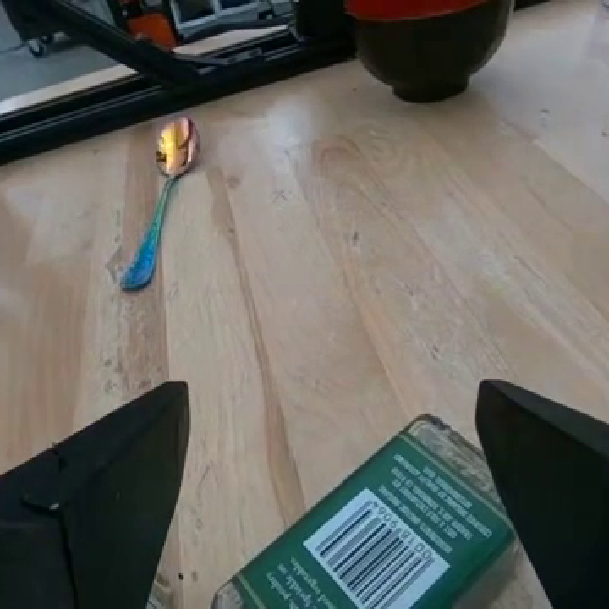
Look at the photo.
<question>How far up or down in the gripper frame must the TCP shift to be aligned with the green-labelled spice jar at 386,533?</question>
<answer>down by 47 mm</answer>
<question>How deep is the green-labelled spice jar at 386,533 relative to the fingertips, in the gripper's pointing direction?</question>
<answer>14 mm</answer>
<question>Is the green-labelled spice jar at 386,533 located on the left relative to the gripper in this image?</question>
<answer>no</answer>
